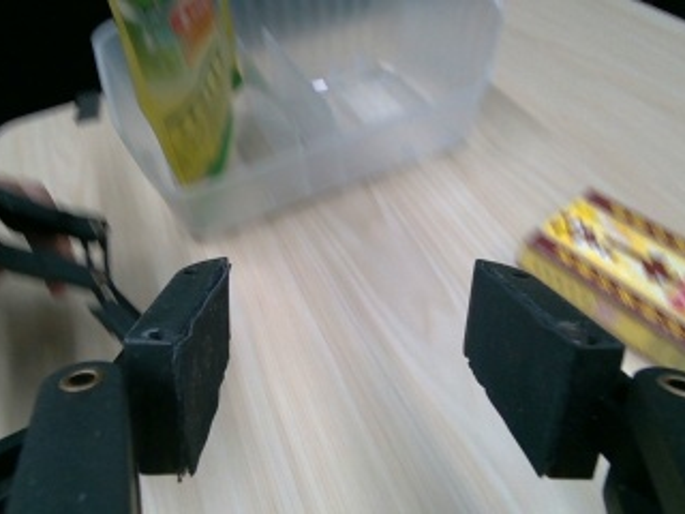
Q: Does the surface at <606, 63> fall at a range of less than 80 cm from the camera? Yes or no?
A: yes
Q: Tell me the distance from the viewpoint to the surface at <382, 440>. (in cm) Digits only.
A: 21.6
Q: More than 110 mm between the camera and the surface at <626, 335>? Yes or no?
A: yes
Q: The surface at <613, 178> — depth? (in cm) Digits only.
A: 31.7
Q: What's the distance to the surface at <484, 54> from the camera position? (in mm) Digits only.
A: 308
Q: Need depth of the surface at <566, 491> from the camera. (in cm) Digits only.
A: 20.1
